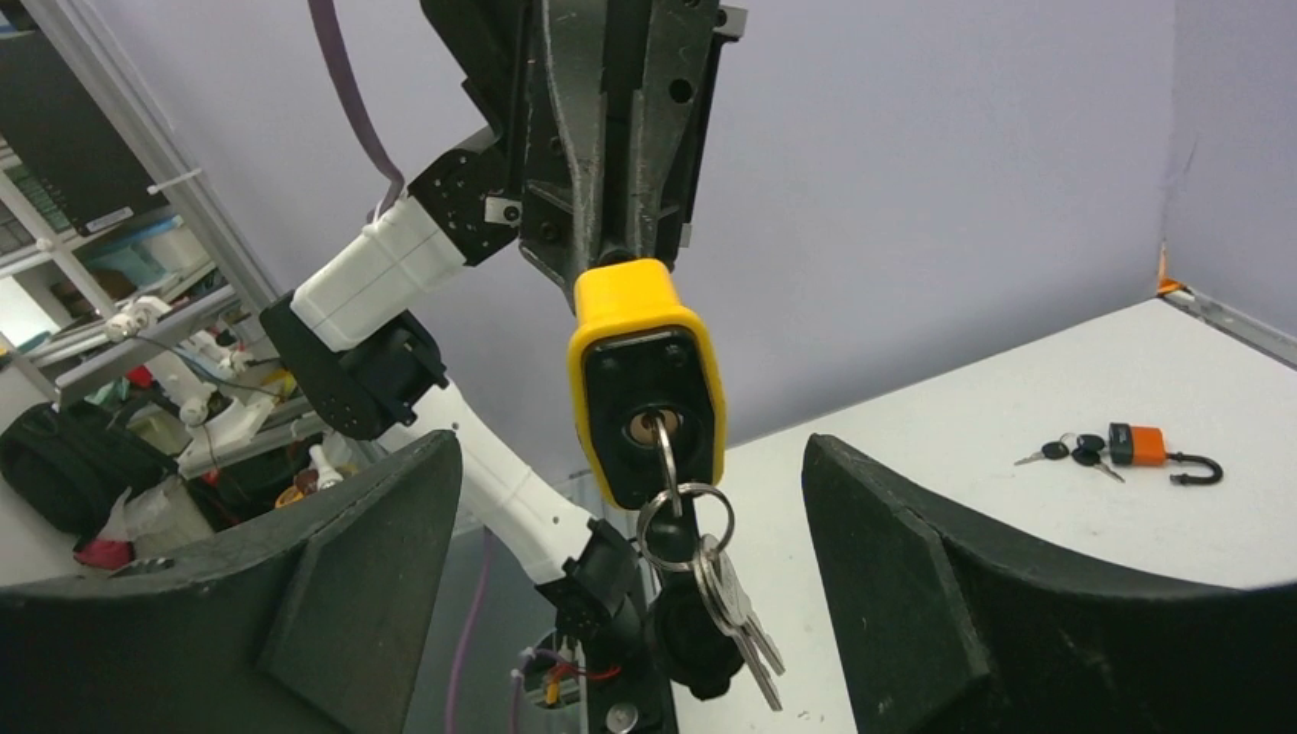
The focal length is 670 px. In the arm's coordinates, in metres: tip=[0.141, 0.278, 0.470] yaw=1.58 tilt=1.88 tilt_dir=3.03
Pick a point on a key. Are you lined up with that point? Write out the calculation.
Key: at (658, 433)
Spot straight below the gripper: (630, 447)
Error right in the image ≈ 0.010 m
Error up in the image ≈ -0.013 m, after correcting for the viewing angle (in raw pixels, the point is above the landing spot)
Image right, in the arm's axes = (cos(yaw), sin(yaw)) = (cos(1.58), sin(1.58)) = (-0.009, 1.000)
Image up, in the arm's axes = (-sin(yaw), cos(yaw)) = (-1.000, -0.009)
Move = error right * image right + error up * image up = 0.010 * (-0.009, 1.000) + (-0.013) * (-1.000, -0.009) = (0.013, 0.010) m
New position = tip + move = (0.141, 0.278) + (0.013, 0.010) = (0.154, 0.288) m
Distance to move = sqrt(0.013^2 + 0.010^2) = 0.016 m
Lined up (within 0.02 m)? 0.016 < 0.02, so yes
